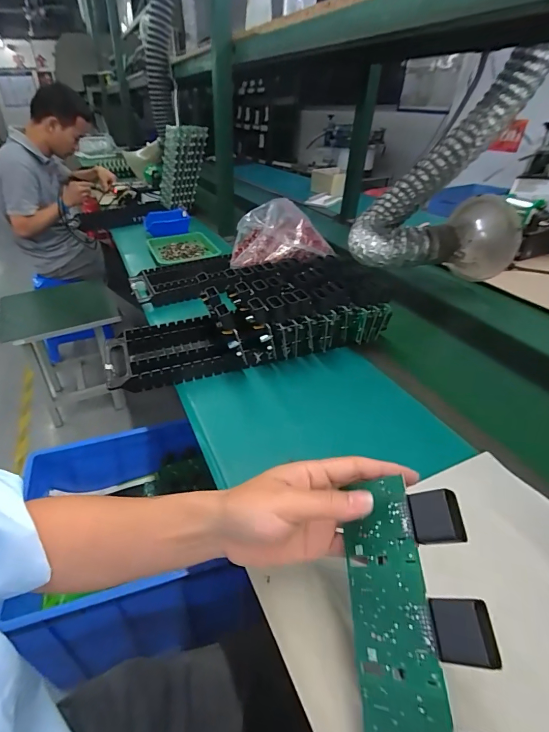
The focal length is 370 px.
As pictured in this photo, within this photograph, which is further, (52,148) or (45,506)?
(52,148)

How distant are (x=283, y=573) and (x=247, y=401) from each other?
0.254 metres

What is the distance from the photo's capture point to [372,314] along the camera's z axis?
1.926 ft

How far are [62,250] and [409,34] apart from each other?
144.2 cm

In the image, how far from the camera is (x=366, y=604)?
272mm

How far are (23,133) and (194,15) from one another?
1.247 meters

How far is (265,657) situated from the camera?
54.6 cm

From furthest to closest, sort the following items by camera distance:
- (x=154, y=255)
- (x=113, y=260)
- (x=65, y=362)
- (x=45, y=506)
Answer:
(x=113, y=260), (x=65, y=362), (x=154, y=255), (x=45, y=506)

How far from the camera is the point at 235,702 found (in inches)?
17.51

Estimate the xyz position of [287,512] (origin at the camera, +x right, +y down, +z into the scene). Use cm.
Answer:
(0.7, 10.6, 27.5)

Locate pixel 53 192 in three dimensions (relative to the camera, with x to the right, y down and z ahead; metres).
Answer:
(-0.939, -0.733, 1.437)

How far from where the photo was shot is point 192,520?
0.302 metres

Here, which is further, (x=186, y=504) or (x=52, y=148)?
(x=52, y=148)

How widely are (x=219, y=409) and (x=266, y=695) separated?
0.389 m

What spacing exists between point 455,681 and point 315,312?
0.428 metres

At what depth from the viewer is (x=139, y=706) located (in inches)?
16.24

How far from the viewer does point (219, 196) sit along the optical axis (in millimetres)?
1598

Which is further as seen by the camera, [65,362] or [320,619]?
[65,362]

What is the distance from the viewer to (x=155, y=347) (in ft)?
2.000

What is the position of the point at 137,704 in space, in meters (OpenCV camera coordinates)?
(-0.158, 0.383, 0.413)

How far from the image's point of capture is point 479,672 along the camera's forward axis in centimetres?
30.1

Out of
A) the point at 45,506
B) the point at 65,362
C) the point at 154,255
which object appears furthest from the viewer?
the point at 65,362

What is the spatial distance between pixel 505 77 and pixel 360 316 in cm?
58.7
